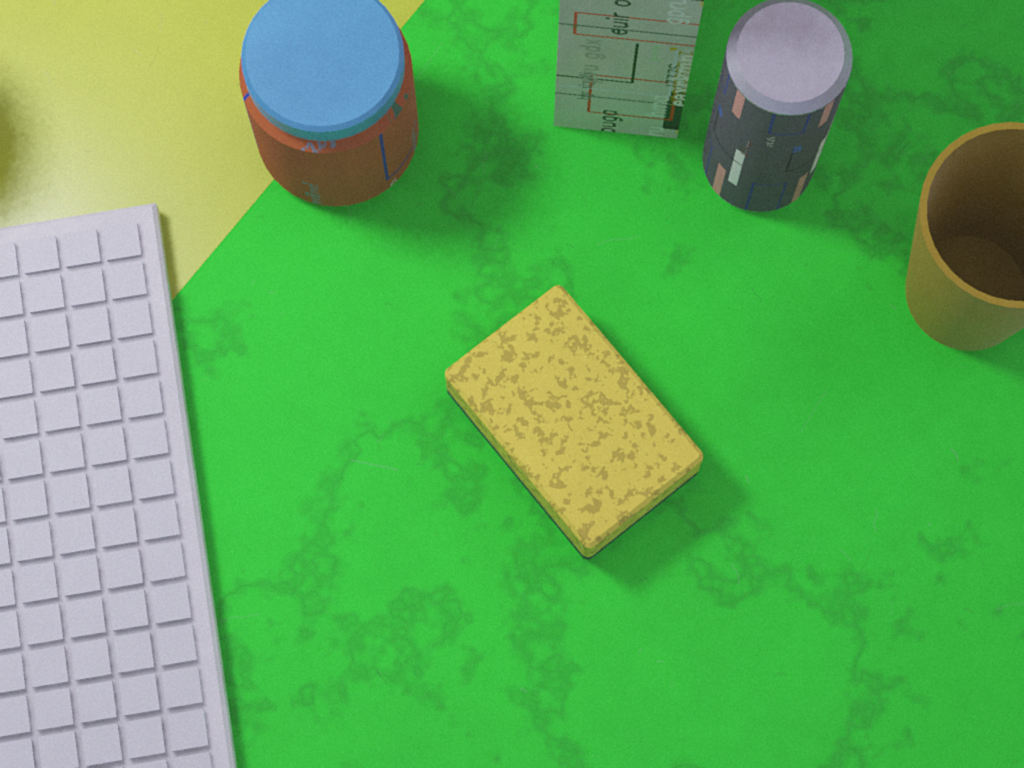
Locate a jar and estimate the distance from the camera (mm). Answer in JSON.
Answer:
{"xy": [330, 97], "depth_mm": 1006}

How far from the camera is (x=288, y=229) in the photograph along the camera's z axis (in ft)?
3.588

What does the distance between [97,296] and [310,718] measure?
0.710ft

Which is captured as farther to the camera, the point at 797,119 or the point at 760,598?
the point at 760,598

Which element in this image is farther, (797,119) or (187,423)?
(187,423)

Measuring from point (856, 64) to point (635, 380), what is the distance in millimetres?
201

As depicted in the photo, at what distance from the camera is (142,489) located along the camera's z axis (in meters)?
1.044

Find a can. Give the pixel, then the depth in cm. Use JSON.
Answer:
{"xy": [775, 103], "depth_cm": 96.8}

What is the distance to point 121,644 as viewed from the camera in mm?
1027

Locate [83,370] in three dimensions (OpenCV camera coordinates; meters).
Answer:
(-0.195, -0.006, 1.058)

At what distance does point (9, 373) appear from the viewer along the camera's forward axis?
3.471ft

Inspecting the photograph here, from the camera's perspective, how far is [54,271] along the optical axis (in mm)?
1073

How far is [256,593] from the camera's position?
105.0 cm

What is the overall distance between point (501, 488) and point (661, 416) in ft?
0.271

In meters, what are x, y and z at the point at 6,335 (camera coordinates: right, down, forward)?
(-0.231, -0.022, 1.062)

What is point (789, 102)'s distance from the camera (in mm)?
967

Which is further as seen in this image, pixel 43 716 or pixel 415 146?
pixel 415 146

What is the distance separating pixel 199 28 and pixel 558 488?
11.44 inches

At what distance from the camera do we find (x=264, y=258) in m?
1.090
